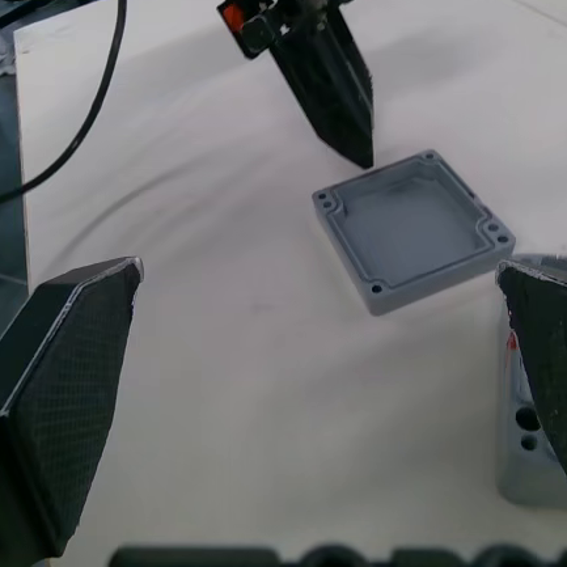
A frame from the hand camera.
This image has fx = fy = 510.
[request] Measure the width of the grey box near column 411, row 233 from the image. Tell me briefly.
[reply] Around 0.073 m across.
